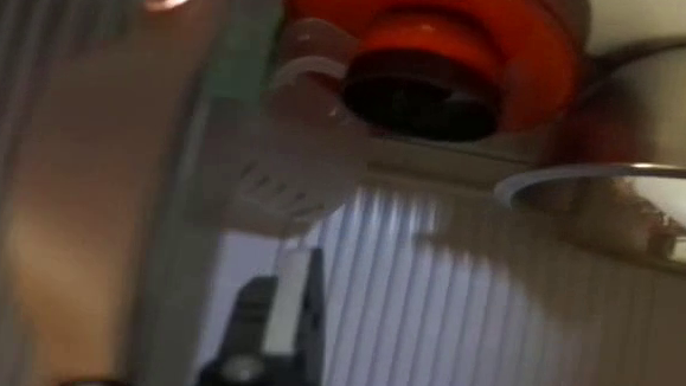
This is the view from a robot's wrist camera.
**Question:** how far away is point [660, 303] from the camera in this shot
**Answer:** approx. 488 millimetres

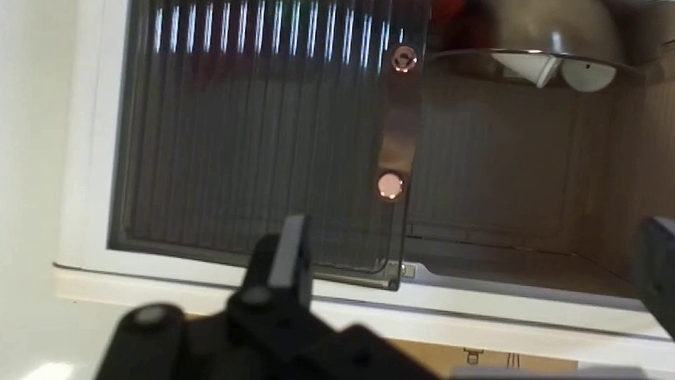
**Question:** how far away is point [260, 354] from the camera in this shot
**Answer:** approx. 107 millimetres

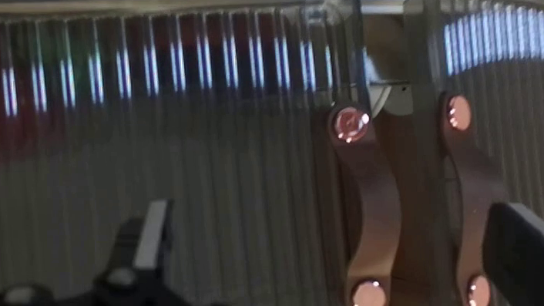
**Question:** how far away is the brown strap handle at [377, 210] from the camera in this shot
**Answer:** approx. 255 millimetres

